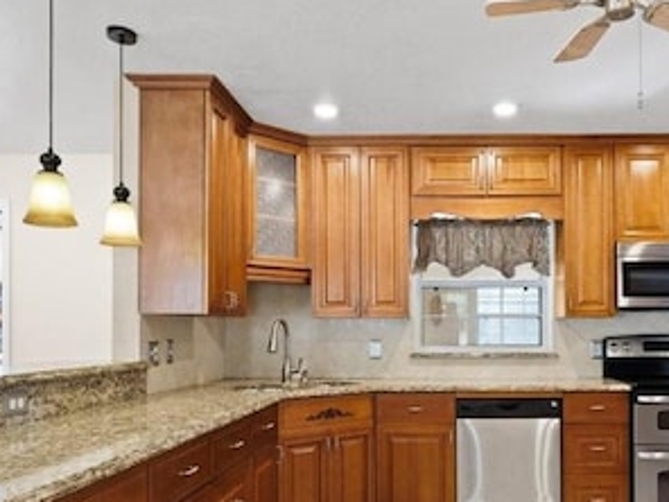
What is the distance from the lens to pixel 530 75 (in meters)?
3.07

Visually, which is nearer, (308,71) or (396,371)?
(308,71)

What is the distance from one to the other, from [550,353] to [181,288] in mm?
2348

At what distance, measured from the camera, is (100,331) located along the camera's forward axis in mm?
4869

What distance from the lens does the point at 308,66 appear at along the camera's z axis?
3151mm

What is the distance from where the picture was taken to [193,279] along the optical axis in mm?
3249

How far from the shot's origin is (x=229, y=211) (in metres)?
3.57

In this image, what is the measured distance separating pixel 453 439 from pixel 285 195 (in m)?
1.82

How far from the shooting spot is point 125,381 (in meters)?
3.04

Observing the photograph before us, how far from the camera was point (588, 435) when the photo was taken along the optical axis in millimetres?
3350

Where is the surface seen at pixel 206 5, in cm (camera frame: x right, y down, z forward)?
(-45, -91, 266)

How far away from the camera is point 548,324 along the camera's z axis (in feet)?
13.2

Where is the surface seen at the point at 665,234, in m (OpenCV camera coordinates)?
(2.10, -0.11, 3.72)

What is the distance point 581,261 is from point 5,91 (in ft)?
11.1

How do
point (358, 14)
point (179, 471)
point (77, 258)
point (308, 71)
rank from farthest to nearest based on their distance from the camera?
point (77, 258) → point (308, 71) → point (358, 14) → point (179, 471)

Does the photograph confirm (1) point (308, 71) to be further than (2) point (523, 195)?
No

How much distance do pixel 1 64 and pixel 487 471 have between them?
3.24m

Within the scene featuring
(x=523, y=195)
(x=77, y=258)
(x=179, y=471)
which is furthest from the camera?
(x=77, y=258)

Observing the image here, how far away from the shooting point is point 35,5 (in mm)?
2818

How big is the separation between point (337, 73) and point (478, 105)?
814mm

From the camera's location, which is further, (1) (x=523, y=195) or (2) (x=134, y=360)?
(1) (x=523, y=195)

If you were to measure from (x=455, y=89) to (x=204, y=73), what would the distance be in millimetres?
1230

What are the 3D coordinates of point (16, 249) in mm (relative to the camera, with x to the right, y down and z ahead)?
(-2205, 36, 4980)
